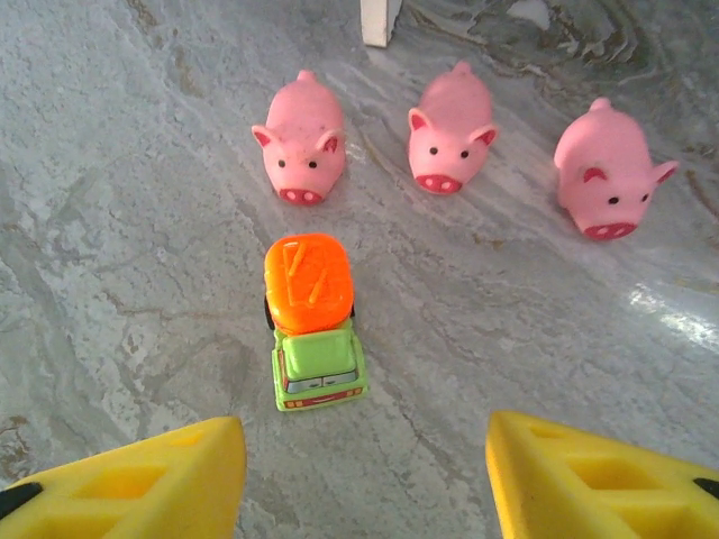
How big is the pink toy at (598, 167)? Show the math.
Physical size ~ 4.1 cm
Edges: (563, 133), (644, 211)
Size in pixels = sqrt((644 - 563)**2 + (211 - 133)**2) = 112 px
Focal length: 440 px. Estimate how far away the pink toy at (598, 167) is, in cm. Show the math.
Distance from the camera = focal length * physical size / size in pixels = 440 * 4.1 / 112 = 16.1 cm
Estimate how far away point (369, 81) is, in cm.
19.9
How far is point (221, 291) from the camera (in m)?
0.164
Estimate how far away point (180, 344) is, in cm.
15.7
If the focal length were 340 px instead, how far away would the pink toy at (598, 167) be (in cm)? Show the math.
Distance from the camera = focal length * physical size / size in pixels = 340 * 4.1 / 112 = 12.4 cm
